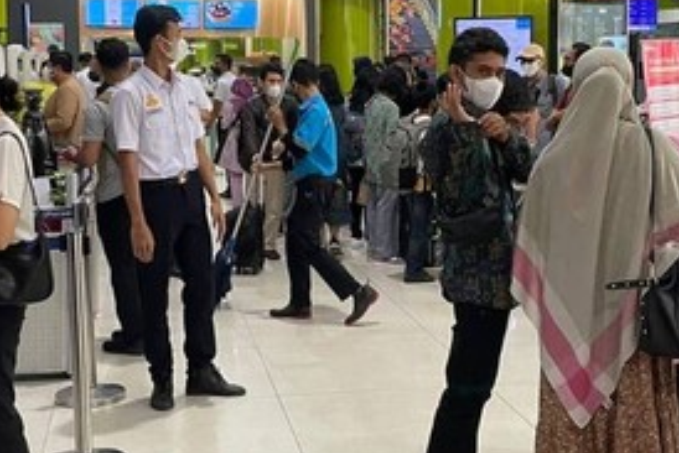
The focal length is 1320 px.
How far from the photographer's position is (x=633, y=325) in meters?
3.47

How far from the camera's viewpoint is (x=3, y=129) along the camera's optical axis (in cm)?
362

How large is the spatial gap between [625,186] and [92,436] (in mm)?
2577

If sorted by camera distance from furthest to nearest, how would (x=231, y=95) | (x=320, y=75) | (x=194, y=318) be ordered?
(x=231, y=95)
(x=320, y=75)
(x=194, y=318)

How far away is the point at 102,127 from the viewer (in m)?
6.39

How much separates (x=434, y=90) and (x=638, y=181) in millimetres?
6358

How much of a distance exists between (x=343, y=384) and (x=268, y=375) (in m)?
0.40

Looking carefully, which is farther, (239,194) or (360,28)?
(360,28)

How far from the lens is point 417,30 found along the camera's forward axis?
1834cm

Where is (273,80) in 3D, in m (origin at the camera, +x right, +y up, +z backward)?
(-0.47, 1.04, -9.52)

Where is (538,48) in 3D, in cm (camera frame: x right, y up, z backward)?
(152, 136, -1012)

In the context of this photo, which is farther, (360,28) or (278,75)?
(360,28)

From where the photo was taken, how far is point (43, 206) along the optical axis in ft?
17.5

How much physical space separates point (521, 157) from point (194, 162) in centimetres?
221

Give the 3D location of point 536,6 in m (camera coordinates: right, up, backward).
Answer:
(1.63, 1.82, -10.94)

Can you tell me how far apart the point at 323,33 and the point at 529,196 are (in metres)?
14.4

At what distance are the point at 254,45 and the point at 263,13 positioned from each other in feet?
2.53

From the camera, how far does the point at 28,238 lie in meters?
3.66

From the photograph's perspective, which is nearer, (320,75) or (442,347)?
(442,347)

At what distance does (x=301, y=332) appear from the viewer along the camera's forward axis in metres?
7.30

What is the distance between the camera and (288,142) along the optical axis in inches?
309

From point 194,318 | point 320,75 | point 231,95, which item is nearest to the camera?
point 194,318

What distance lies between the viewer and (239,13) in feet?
57.5
